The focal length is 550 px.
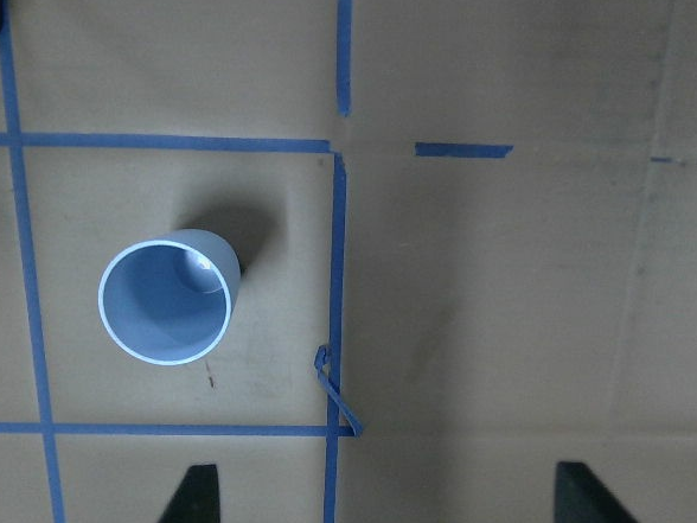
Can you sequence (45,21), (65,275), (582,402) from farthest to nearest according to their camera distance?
1. (582,402)
2. (65,275)
3. (45,21)

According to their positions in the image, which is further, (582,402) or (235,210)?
(582,402)

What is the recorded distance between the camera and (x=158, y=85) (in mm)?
396

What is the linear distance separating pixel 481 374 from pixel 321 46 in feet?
0.94

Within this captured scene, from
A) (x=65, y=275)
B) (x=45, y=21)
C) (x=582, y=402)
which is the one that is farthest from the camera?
(x=582, y=402)

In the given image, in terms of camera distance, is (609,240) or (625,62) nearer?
(625,62)

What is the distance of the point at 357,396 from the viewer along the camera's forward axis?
1.509 ft

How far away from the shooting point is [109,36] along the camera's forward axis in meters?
0.39

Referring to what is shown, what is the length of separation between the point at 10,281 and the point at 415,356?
32.7cm

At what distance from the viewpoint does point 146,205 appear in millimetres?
417

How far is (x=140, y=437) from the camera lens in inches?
18.26

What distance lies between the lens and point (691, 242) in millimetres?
435

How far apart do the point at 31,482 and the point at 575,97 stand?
545mm

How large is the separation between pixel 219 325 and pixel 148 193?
0.12 metres

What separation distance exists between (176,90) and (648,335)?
1.380ft

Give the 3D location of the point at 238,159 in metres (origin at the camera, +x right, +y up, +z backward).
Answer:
(-0.082, 0.076, -0.410)

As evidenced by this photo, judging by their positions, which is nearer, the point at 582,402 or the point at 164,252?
the point at 164,252

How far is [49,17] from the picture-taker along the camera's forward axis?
38.3cm

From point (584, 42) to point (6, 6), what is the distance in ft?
1.34

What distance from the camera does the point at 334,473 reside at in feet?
1.57

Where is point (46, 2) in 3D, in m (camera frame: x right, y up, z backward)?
(-0.209, 0.179, -0.381)

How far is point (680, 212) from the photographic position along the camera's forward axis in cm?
42.9

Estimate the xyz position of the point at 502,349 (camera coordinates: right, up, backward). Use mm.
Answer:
(127, -73, -453)
